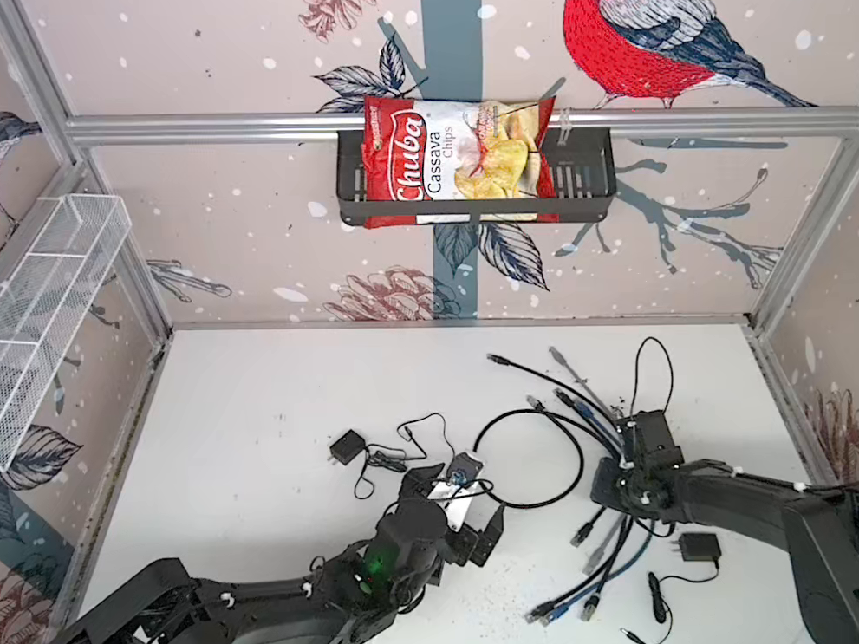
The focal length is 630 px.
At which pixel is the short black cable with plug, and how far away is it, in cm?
(660, 608), 86.5 cm
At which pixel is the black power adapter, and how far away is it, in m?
(347, 446), 1.042 m
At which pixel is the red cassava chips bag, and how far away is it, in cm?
(414, 148), 90.9 cm
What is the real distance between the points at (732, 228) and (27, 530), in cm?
123.6
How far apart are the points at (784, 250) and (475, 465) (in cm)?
83.0
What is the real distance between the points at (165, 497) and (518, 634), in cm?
58.2
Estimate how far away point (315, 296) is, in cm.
125.6
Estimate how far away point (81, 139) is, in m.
0.96
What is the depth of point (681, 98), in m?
0.97
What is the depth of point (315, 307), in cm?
127.4
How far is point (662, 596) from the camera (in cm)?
88.4
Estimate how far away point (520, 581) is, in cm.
90.7
